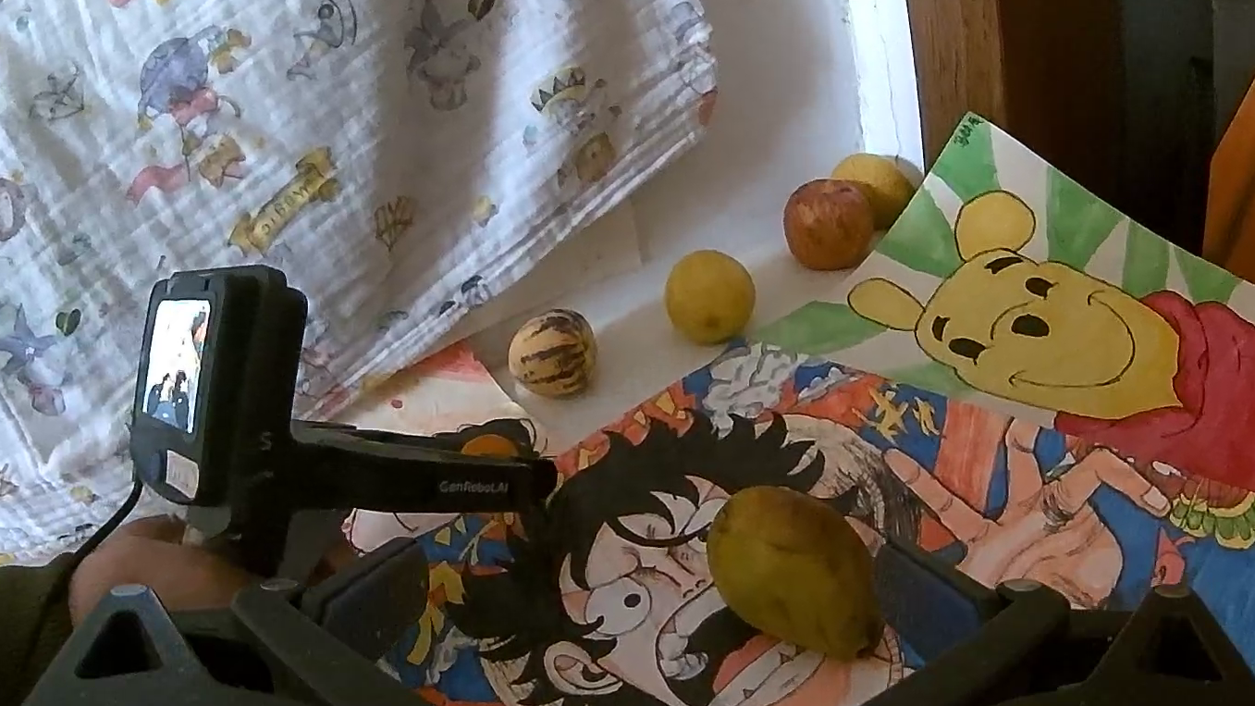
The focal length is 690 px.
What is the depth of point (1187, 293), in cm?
33.9
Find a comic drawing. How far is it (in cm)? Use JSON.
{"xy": [967, 472], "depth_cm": 27.1}
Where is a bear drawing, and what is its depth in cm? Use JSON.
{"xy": [1106, 333], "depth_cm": 34.5}
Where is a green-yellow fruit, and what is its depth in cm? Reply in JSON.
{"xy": [792, 569], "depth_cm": 22.4}
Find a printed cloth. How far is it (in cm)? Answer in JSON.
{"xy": [274, 18], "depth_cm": 28.0}
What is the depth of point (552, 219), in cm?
41.7
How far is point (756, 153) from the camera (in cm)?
50.3
